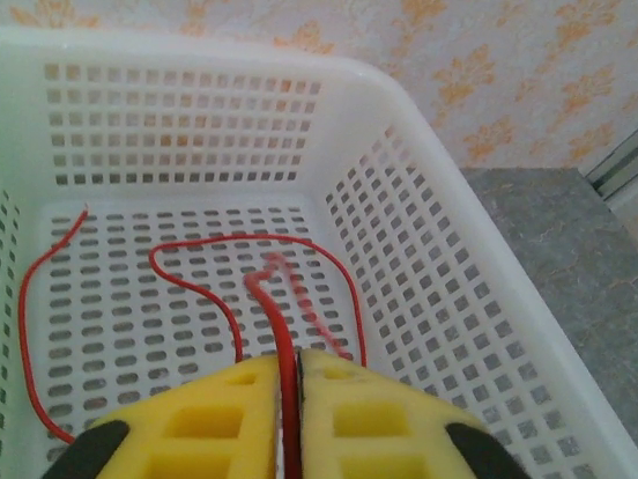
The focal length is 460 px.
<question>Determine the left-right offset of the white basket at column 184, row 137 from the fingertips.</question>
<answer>Best guess: 6.7 centimetres left.</answer>
